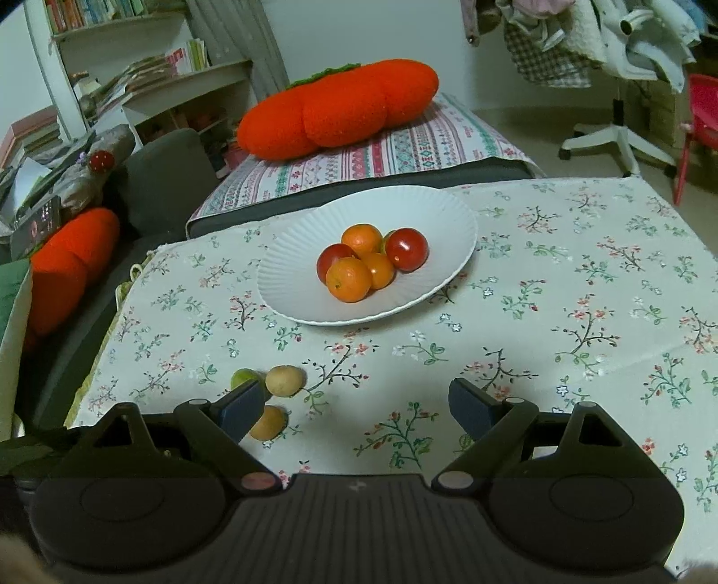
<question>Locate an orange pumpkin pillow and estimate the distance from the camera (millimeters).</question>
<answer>(337, 107), 401 mm</answer>
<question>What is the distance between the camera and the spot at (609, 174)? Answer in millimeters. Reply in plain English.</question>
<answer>The spot at (609, 174) sits 929 mm from the camera.</answer>
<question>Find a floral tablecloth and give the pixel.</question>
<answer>(583, 279)</answer>
